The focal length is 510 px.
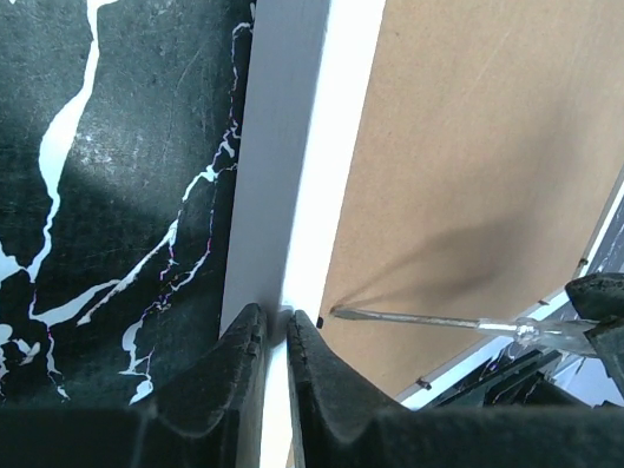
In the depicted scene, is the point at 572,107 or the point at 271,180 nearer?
the point at 271,180

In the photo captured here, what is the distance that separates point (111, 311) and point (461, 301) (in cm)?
18.3

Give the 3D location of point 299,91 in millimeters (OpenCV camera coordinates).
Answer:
(-3, -34, 122)

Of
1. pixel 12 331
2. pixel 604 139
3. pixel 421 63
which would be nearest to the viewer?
pixel 12 331

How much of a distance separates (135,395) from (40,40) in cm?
10.3

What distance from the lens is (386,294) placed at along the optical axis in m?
0.205

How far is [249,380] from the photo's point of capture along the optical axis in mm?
96

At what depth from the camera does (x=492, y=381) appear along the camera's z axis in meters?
0.453

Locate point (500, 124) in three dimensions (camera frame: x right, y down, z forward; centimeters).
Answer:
(7.6, -4.4, 21.1)

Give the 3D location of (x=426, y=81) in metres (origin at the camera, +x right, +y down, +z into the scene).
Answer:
(0.036, -0.048, 0.164)

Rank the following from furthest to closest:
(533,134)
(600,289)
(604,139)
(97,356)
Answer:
1. (604,139)
2. (533,134)
3. (600,289)
4. (97,356)

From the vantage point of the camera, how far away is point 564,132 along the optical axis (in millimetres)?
262

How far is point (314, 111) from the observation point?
121 millimetres

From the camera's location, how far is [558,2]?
8.02 inches

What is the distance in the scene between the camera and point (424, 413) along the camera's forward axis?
0.112 feet

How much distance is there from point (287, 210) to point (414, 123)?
6.2 cm

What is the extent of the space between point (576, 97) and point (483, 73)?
96 millimetres

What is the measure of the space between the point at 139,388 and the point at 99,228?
0.058 meters

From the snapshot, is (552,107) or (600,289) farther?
(552,107)

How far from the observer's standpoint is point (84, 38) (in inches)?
3.95

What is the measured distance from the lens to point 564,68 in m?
0.231

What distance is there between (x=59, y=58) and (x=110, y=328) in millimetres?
70
